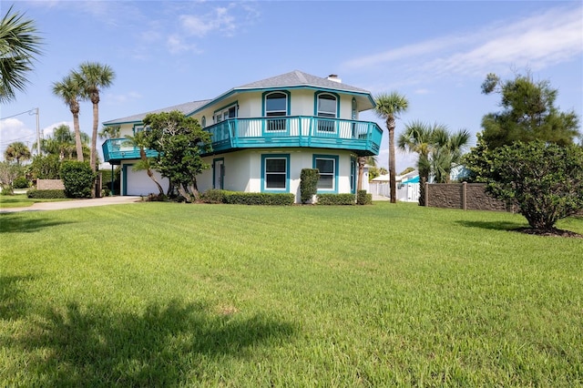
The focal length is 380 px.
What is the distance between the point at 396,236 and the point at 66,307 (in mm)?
6555

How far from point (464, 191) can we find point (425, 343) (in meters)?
18.3

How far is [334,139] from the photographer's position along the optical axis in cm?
2067

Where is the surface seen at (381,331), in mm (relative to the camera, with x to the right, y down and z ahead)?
(745, 1146, 3121)

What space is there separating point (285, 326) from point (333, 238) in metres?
5.03

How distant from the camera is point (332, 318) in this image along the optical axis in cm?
340

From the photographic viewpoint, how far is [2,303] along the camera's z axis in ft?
12.6

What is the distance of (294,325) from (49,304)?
2.53 meters

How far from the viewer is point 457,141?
28094 mm

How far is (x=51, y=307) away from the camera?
3705 millimetres

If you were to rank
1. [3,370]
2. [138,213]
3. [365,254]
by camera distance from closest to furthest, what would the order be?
[3,370], [365,254], [138,213]

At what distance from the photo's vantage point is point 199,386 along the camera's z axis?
230 centimetres

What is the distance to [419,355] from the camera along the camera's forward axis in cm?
271

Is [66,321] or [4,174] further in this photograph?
[4,174]

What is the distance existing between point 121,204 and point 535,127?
25.0 m

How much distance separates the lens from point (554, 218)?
9609mm

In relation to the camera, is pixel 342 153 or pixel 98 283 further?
pixel 342 153

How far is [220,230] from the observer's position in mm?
9188

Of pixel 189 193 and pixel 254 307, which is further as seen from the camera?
pixel 189 193

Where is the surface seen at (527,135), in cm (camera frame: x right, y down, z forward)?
(1450, -361, 2306)

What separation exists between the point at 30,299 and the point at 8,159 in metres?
71.9

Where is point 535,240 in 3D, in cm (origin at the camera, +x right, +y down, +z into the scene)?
(540, 104, 833)

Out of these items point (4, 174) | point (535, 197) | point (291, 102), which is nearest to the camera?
point (535, 197)
